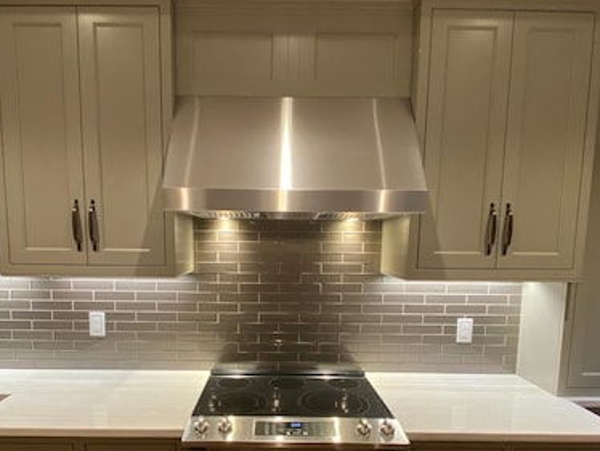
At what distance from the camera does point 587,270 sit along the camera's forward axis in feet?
6.83

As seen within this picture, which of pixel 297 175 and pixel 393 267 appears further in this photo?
pixel 393 267

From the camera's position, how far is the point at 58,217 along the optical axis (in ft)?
6.10

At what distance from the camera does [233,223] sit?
2.22 meters

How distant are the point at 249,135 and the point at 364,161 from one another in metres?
0.48

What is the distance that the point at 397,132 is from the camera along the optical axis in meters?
1.89

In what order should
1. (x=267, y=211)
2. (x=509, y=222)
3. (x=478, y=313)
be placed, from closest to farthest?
(x=267, y=211) → (x=509, y=222) → (x=478, y=313)

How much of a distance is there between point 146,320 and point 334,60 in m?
1.54

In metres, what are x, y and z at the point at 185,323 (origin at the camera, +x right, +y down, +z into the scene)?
(-0.61, 0.52, 2.20)

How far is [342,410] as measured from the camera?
173cm

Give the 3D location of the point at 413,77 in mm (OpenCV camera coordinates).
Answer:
(470, -606, 1996)

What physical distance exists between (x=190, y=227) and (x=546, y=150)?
5.32 feet

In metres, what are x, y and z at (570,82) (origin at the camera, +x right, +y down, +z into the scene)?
(1.11, -0.57, 1.99)

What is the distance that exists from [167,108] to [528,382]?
2.18 m

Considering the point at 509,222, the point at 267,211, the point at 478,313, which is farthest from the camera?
the point at 478,313

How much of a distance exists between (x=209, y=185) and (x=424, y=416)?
1.26m

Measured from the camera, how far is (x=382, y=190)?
1.68 meters

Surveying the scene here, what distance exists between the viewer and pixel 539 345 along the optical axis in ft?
7.08

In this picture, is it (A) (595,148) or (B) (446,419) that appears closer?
(B) (446,419)

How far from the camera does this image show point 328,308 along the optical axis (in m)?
2.25

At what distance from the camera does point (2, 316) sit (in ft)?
7.03

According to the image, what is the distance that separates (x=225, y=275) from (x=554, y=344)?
1.62 m

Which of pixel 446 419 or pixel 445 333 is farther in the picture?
pixel 445 333
